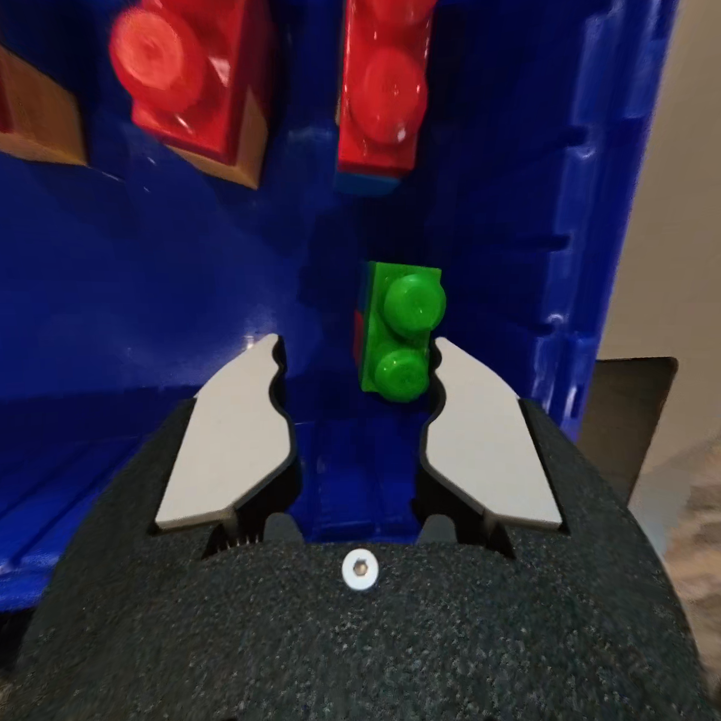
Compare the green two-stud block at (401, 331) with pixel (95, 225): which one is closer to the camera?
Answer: the green two-stud block at (401, 331)
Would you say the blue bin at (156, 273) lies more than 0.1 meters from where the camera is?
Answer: yes
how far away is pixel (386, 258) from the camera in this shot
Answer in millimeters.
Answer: 189 millimeters
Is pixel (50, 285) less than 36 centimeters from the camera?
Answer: yes
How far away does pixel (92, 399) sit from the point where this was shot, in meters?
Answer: 0.202 meters
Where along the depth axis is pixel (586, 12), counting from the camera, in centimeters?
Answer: 8.9 centimeters
